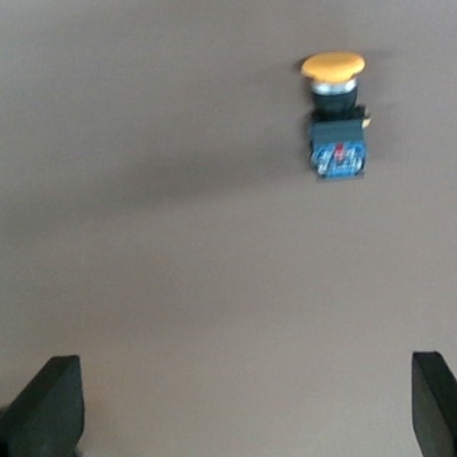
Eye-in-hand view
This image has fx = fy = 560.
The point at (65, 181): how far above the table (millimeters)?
0 mm.

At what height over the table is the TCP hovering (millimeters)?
240 mm.

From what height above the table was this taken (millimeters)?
370 mm.

